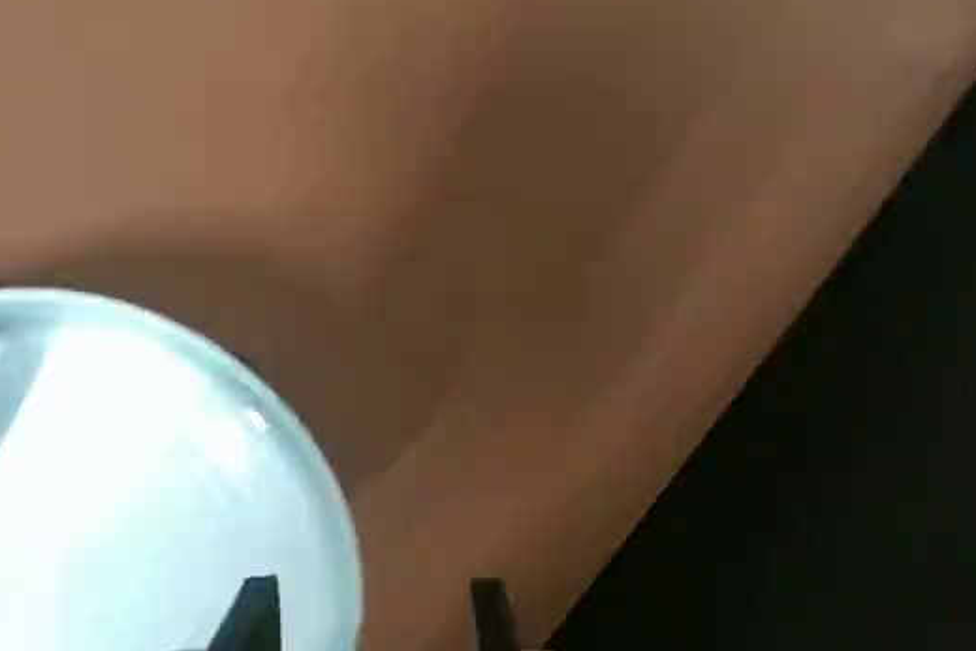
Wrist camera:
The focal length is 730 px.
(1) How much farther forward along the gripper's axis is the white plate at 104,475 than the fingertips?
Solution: 2.4 in from the fingertips.
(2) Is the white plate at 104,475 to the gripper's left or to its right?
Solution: The answer is left.
